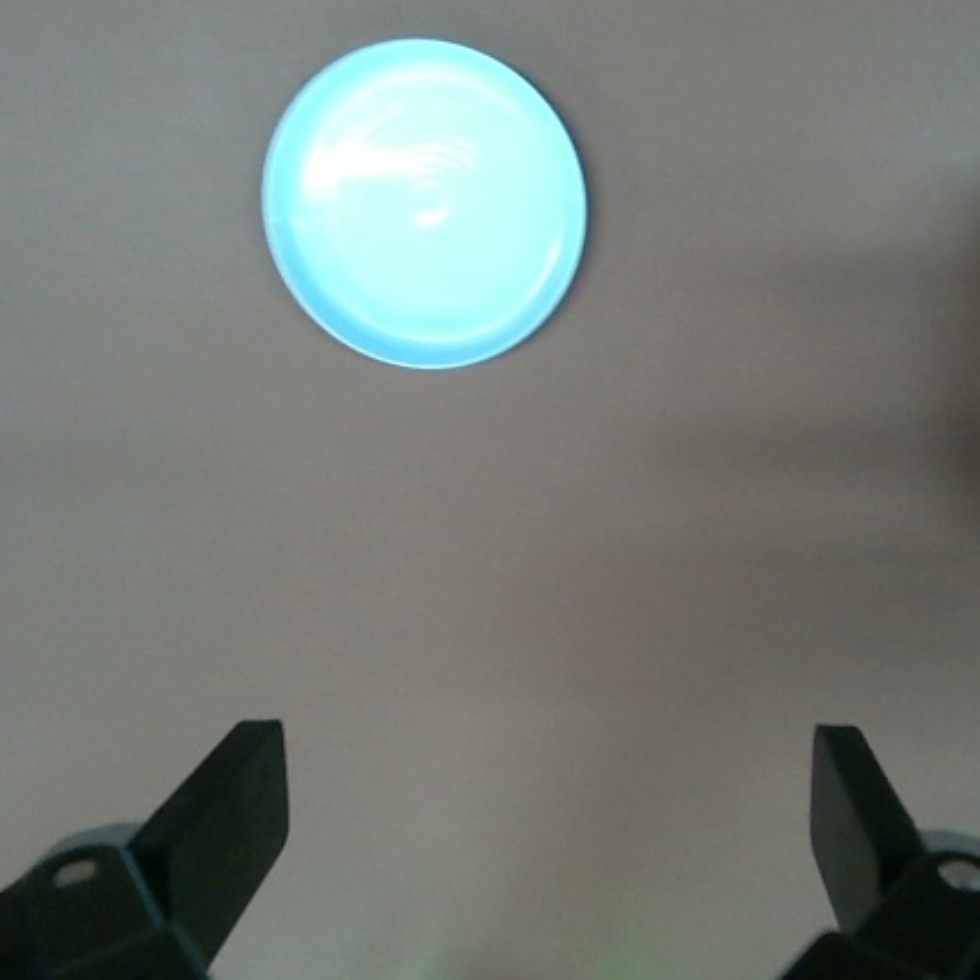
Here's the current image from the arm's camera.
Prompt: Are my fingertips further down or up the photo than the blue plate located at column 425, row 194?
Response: down

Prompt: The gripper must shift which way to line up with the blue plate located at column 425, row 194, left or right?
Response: left

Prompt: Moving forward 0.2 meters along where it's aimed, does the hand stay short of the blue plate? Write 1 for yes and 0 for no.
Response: 1

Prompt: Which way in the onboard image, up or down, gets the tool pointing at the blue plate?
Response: up

